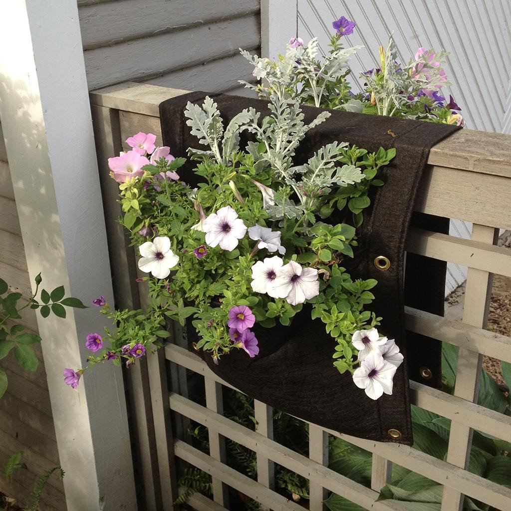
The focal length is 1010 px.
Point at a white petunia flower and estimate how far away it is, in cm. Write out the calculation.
Pixel: (375, 376)
Edge pixels: (374, 351), (376, 399)
Span in pixels = √((376 − 374)² + (399 − 351)²) = 48 px
Real span ≈ 6.5 cm
Depth = focal length × real span / span in pixels = 1010 × 6.5 / 48 = 136.8 cm
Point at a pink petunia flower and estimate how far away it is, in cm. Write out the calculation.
Pixel: (127, 166)
Edge pixels: (111, 170), (147, 159)
Span in pixels = √((147 − 111)² + (170 − 159)²) = 38 px
Real span ≈ 5.7 cm
Depth = focal length × real span / span in pixels = 1010 × 5.7 / 38 = 151.5 cm
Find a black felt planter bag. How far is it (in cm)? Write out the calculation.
Pixel: (380, 235)
Edge pixels: (334, 112), (354, 434)
Span in pixels = √((354 − 334)² + (434 − 112)²) = 323 px
Real span ≈ 49.6 cm
Depth = focal length × real span / span in pixels = 1010 × 49.6 / 323 = 155.1 cm
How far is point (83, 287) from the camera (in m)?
1.828
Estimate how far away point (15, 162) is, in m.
1.764
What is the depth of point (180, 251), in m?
1.449
